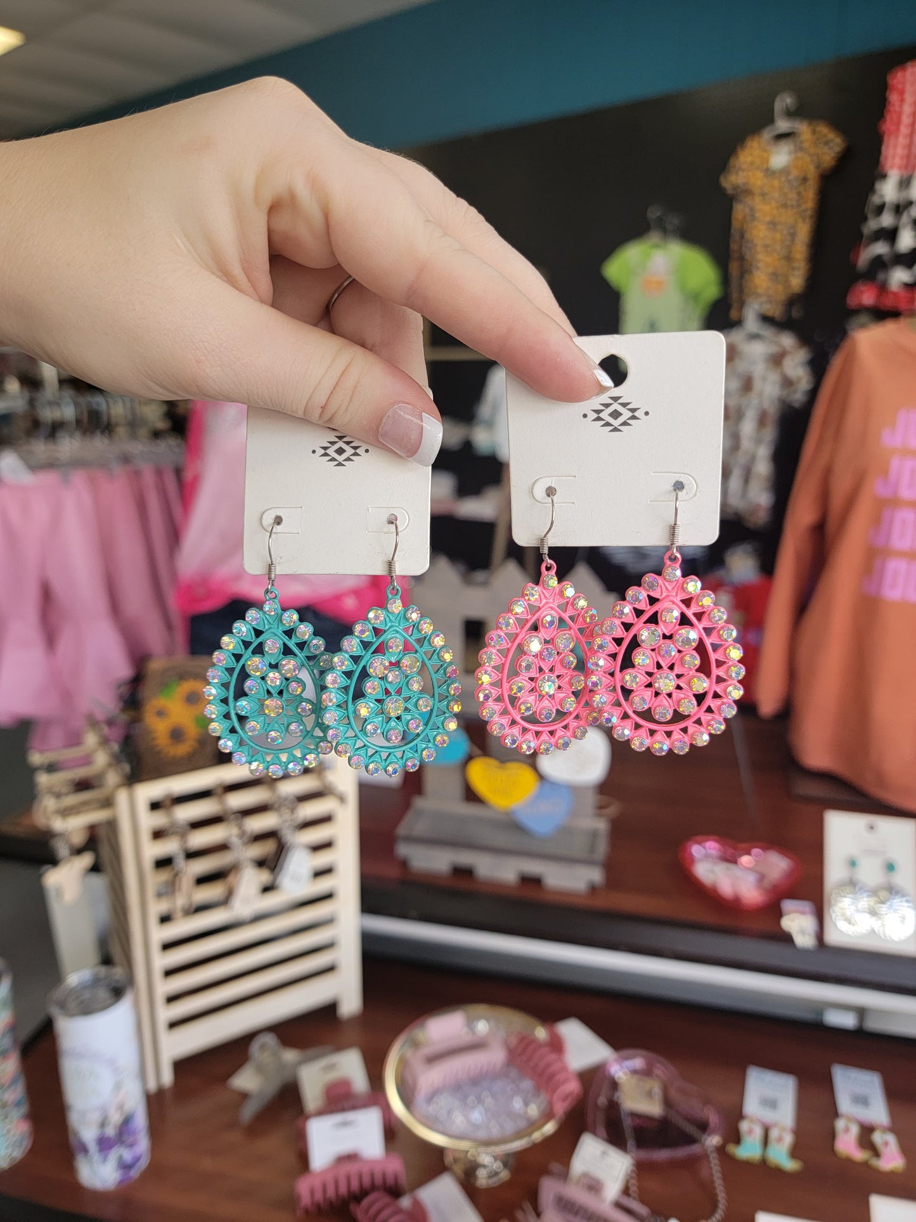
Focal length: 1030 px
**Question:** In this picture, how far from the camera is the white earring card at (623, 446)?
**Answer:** 23.9 cm

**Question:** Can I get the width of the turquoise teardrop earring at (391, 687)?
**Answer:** 3.3 cm

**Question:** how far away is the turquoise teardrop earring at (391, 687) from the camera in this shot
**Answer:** 25.3 cm

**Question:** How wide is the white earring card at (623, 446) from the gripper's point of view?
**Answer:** 5.4 cm

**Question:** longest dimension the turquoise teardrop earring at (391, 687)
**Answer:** 6.2 cm

